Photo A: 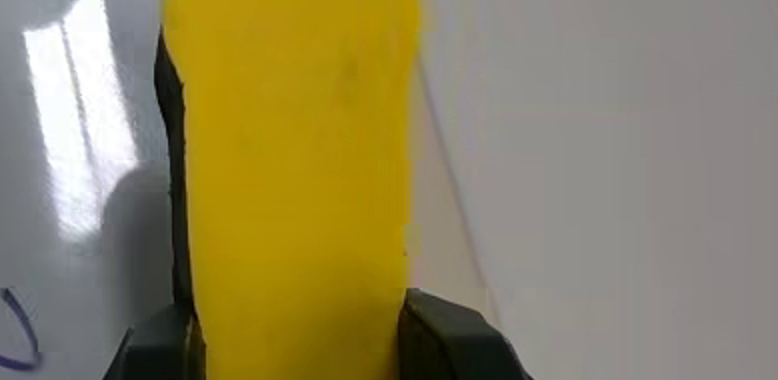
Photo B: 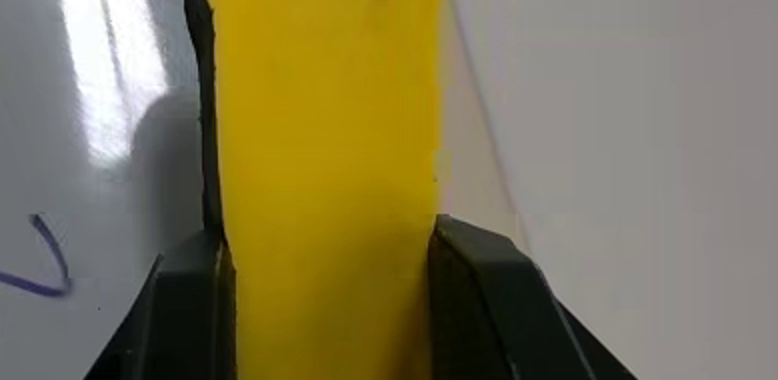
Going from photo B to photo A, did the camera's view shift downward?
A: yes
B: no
B
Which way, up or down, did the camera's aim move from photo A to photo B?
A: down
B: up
A
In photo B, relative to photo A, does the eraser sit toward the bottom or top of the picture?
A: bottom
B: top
B
